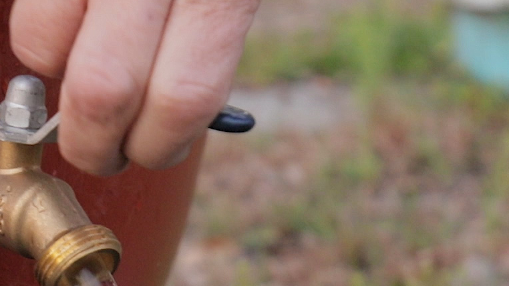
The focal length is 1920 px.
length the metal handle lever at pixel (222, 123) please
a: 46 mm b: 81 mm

b

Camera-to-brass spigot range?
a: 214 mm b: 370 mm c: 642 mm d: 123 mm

c

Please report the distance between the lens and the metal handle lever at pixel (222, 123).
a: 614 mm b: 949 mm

a

